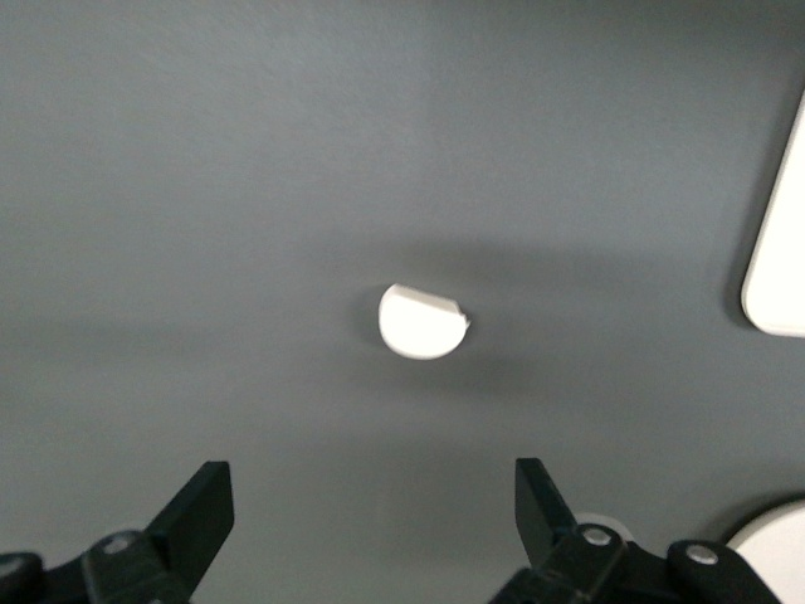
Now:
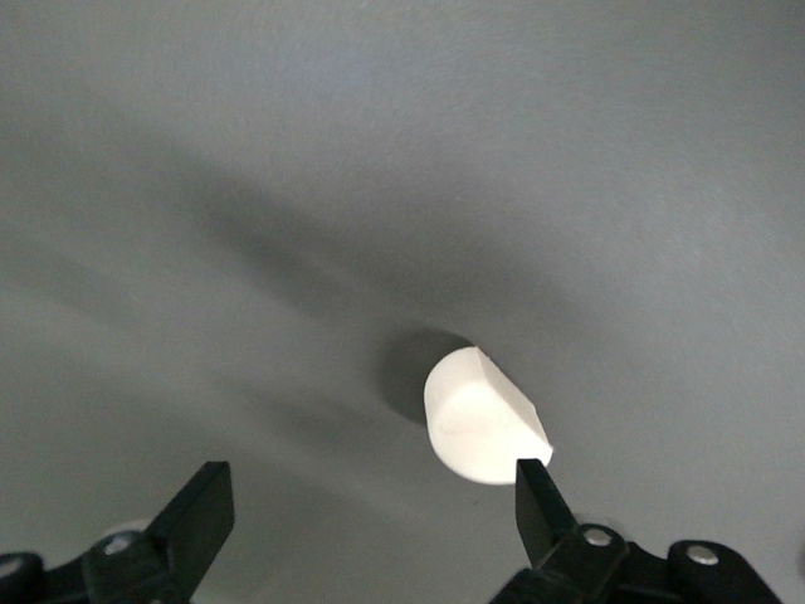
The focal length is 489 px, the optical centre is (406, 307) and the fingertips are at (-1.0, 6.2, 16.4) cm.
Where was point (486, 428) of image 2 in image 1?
[417, 321]
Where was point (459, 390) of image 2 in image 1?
[391, 302]
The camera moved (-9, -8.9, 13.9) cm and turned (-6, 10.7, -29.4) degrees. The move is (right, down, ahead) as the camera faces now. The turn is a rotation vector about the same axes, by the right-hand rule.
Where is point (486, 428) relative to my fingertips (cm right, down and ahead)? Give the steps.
In image 1: (417, 321)
Lens distortion: small
Without the rotation = (417, 321) rotated by (6, -10.7, 29.4) degrees = (333, 252)
Shift in y = 252 - 428 = -176 px
Pixels from centre = 252 - 307 = -55 px
Depth = (focal length · move down - pixels from centre · move ahead) / shift = (489 · (-8.9) - (-55) · 13.9) / (-176) = (-4352.1 - (-764.5)) / (-176) = -3587.6 / (-176) = 20.4 cm
Right of the camera = (x - centre x) · depth / focal length = (486 - 406) · 20.4 / 489 = 3.3 cm
Down from the camera = (y - centre y) · depth / focal length = (428 - 307) · 20.4 / 489 = 5.0 cm
Offset = (right, down, depth) - fingertips = (3.3, 5.0, 20.4) - (-1.0, 6.2, 16.4) = (4.3, -1.2, 4.0) cm
Is that point where the fingertips would close? no
